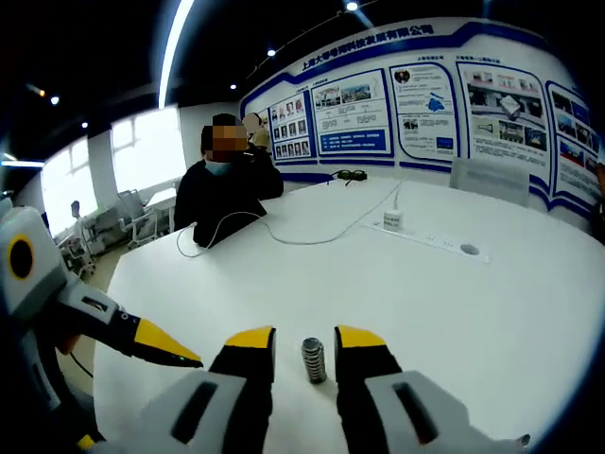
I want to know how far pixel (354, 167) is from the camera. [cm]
245.4 centimetres.
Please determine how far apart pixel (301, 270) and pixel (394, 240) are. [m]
0.187 metres.
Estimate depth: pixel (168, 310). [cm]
22.6 centimetres.
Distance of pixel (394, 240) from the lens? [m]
0.350 metres.
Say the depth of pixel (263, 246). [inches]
15.4 inches.
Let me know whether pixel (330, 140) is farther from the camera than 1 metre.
Yes.
